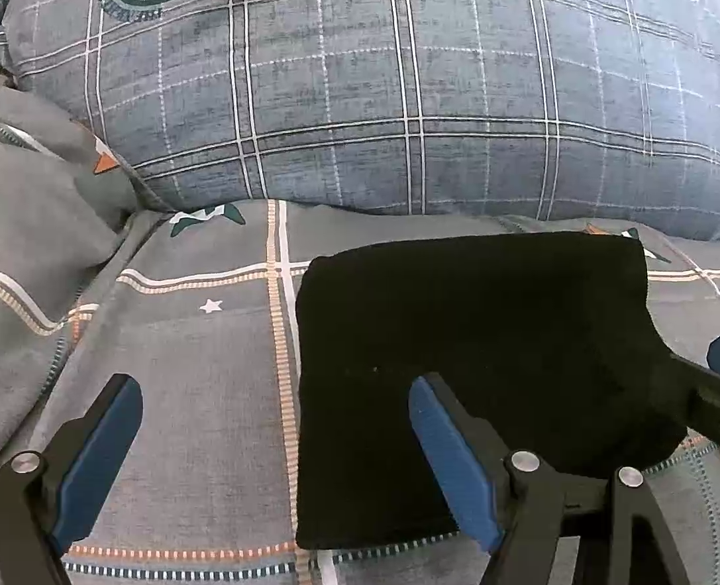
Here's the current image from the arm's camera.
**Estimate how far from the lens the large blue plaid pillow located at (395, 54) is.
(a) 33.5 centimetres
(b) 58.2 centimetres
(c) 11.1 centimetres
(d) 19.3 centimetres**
(a)

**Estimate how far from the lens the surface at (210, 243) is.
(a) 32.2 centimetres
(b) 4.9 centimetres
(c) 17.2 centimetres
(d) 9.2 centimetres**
(a)

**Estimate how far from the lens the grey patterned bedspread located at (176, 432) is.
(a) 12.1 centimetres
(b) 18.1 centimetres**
(b)

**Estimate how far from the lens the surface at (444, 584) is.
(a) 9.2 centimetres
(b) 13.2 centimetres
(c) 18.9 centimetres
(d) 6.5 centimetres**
(b)

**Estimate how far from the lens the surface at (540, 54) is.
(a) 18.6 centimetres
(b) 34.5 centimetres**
(b)

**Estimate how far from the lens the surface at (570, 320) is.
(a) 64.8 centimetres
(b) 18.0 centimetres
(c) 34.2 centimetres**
(b)

